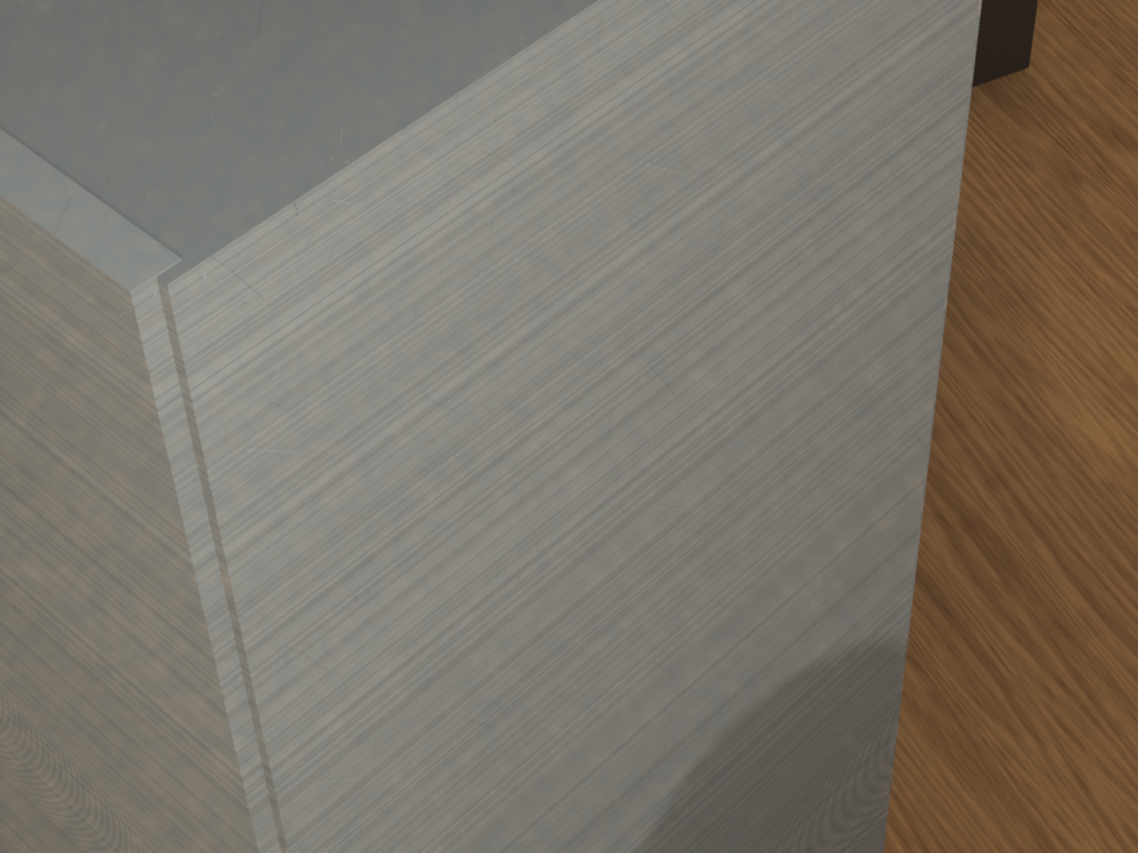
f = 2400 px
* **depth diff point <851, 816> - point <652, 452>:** 27.7 cm.
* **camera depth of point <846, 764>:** 91.7 cm.
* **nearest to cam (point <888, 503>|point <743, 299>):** Point <743, 299>.
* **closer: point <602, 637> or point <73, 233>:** Point <73, 233>.
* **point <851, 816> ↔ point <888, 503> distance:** 18.5 cm.
